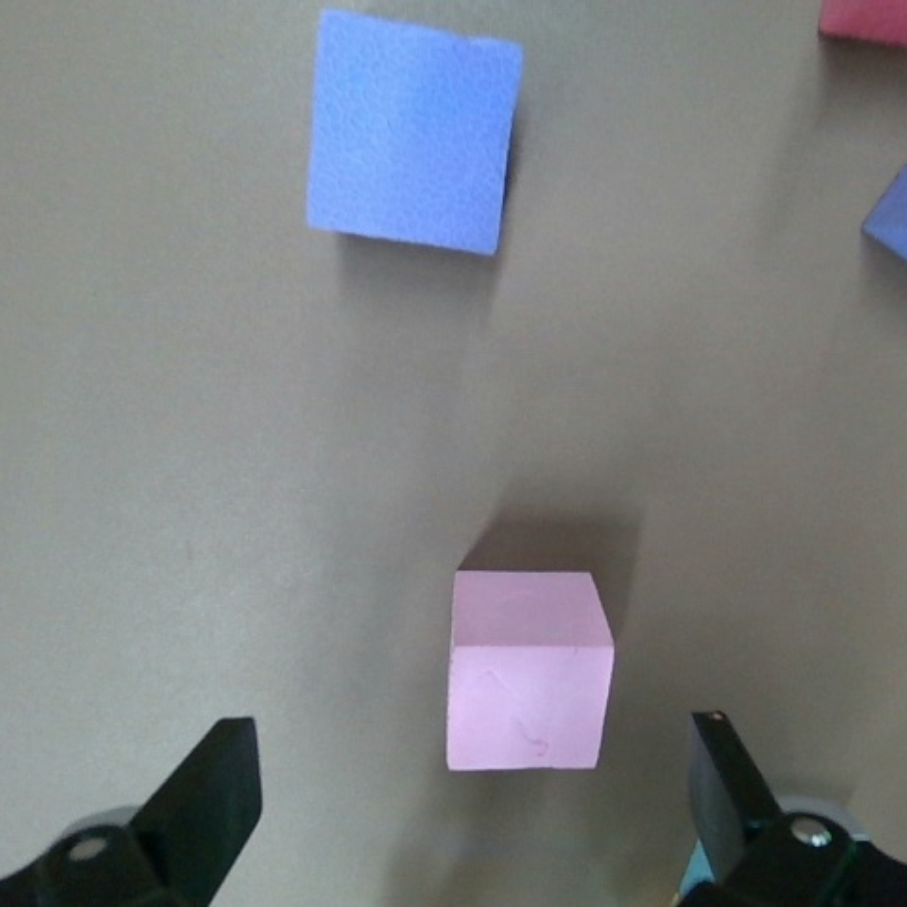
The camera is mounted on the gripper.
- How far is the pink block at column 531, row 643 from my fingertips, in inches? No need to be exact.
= 5
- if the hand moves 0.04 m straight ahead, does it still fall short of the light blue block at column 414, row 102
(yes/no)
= Yes.
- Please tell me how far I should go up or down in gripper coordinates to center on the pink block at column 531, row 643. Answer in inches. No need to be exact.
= down by 1
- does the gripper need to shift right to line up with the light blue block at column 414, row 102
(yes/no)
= No.
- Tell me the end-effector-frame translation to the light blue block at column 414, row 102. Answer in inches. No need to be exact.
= left by 1; up by 6; forward by 3
